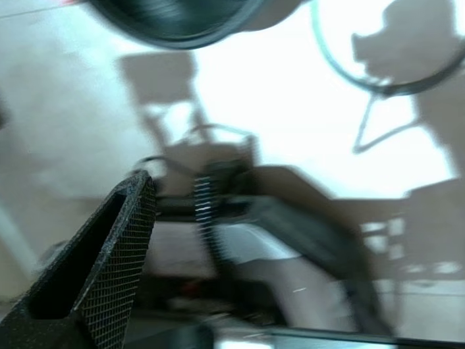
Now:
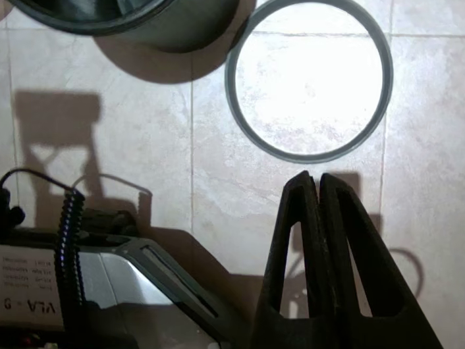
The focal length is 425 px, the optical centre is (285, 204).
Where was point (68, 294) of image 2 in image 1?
[213, 255]
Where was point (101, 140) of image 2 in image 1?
[200, 93]
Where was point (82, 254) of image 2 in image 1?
[221, 226]
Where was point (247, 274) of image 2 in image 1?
[351, 199]
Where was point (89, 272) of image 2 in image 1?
[227, 238]
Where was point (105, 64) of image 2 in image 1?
hidden
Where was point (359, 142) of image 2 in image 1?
[459, 64]
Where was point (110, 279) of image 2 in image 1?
[244, 242]
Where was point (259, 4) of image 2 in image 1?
out of view
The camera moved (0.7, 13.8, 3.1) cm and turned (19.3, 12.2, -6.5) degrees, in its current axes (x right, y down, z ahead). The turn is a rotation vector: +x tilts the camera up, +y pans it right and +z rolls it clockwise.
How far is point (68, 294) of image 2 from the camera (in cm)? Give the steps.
Same point in image 1: (213, 255)
Lens distortion: small
With the camera's turn undone = (213, 255) rotated by (-19.3, -12.2, 6.5) degrees = (85, 406)
Parallax in y = 406 - 294 = 112 px
Pixels from centre = 406 - 204 = 202 px
Depth = (focal length * move down - pixels from centre * move ahead) / parallax = (425 * 13.8 - 202 * 3.1) / 112 = (5865 - 626.2) / 112 = 5238.8 / 112 = 46.8 cm
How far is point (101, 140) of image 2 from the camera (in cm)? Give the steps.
Same point in image 1: (200, 93)
Lens distortion: small
With the camera's turn undone = (200, 93) rotated by (-19.3, -12.2, 6.5) degrees = (110, 222)
Parallax in y = 222 - 140 = 82 px
Pixels from centre = 222 - 204 = 18 px
Depth = (focal length * move down - pixels from centre * move ahead) / parallax = (425 * 13.8 - 18 * 3.1) / 82 = (5865 - 55.8) / 82 = 5809.2 / 82 = 70.8 cm
